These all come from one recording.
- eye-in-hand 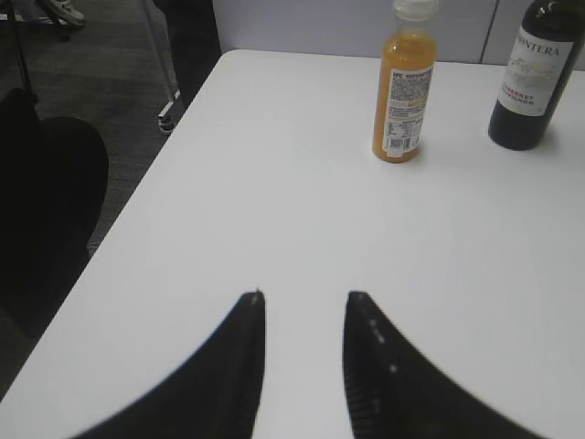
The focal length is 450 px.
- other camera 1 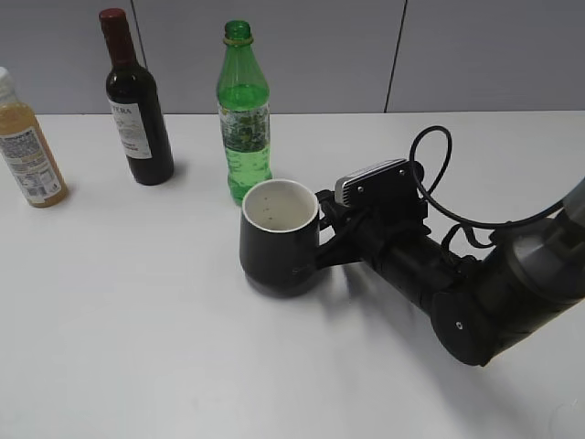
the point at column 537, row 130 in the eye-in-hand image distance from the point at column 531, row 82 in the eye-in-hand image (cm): 6.2
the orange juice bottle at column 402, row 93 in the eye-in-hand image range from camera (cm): 44.9
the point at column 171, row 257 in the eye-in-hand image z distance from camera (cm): 43.0
